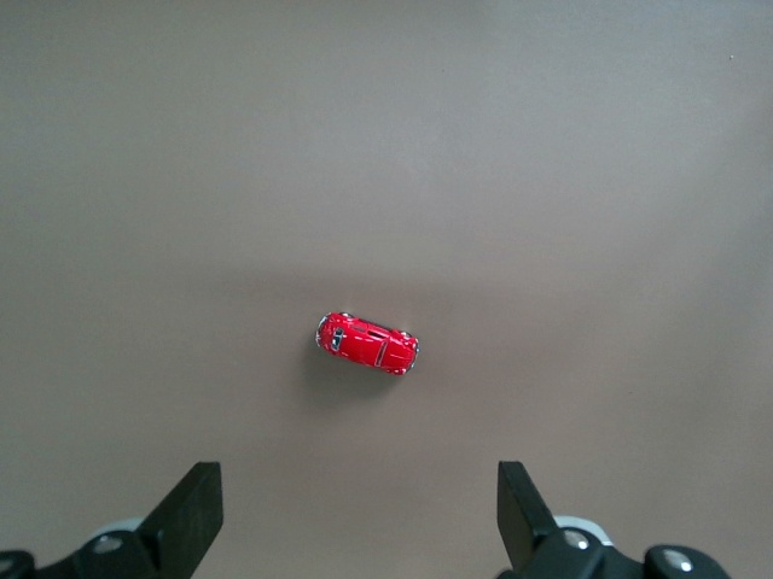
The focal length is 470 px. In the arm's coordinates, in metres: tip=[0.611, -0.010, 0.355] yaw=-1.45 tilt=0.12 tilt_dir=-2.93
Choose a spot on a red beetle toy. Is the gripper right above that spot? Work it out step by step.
Red beetle toy: at (353, 338)
Spot straight below the gripper: (377, 282)
Offset right in the picture ≈ -0.024 m
Offset up in the picture ≈ -0.046 m
Picture right, in the arm's axes = (cos(yaw), sin(yaw)) = (cos(-1.45), sin(-1.45)) = (0.121, -0.993)
Picture up, in the arm's axes = (-sin(yaw), cos(yaw)) = (0.993, 0.121)
Move = offset right · picture right + offset up · picture up = -0.024 · (0.121, -0.993) + (-0.046) · (0.993, 0.121) = (-0.049, 0.018) m
New position = tip + move = (0.611, -0.010) + (-0.049, 0.018) = (0.562, 0.008) m
Length of the move = √((-0.049)² + 0.018²) = 0.052 m
Lined up (within 0.02 m)? 0.052 ≥ 0.02, so no
